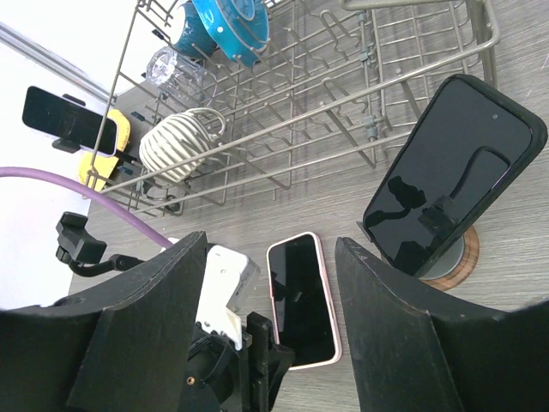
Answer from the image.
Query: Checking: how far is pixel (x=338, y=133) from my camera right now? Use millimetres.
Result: Approximately 434 millimetres
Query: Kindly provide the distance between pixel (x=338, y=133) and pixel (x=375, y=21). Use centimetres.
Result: Approximately 16.9 centimetres
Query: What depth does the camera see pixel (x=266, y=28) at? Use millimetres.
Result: Approximately 528 millimetres
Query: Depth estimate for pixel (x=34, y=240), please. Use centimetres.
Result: Approximately 74.0 centimetres
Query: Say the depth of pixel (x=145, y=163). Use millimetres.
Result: Approximately 462 millimetres
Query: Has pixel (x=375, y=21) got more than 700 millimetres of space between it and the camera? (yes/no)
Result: No
